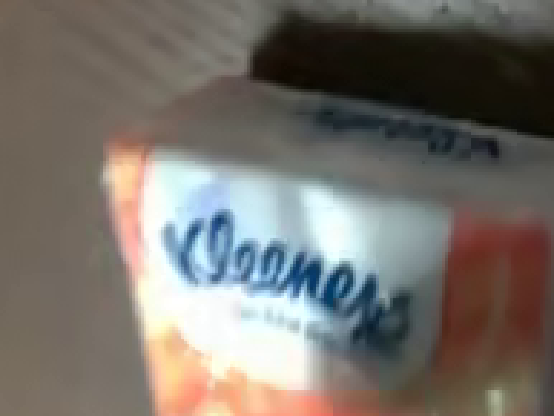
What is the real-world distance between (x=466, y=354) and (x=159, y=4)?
0.065m

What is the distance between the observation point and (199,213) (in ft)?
0.324

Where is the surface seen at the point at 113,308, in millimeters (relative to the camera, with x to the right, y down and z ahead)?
(-26, 16, 159)

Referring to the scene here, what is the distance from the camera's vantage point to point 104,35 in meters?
0.134

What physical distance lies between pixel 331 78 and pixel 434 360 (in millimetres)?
43

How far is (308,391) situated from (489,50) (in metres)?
0.044

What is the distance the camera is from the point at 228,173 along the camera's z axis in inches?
3.78

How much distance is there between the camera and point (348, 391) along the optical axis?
0.098 metres

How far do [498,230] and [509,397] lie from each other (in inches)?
0.72

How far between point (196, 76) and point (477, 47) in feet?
0.134

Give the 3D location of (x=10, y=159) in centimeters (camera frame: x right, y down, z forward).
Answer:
(-4.1, -0.8, 15.5)

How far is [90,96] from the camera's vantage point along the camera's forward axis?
0.461 ft

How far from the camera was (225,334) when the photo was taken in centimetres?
10.3

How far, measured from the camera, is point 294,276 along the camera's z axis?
9.5 centimetres

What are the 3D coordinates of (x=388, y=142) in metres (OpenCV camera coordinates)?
(0.012, -0.007, 0.101)

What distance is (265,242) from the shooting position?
96mm

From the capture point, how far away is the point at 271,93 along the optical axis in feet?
0.386
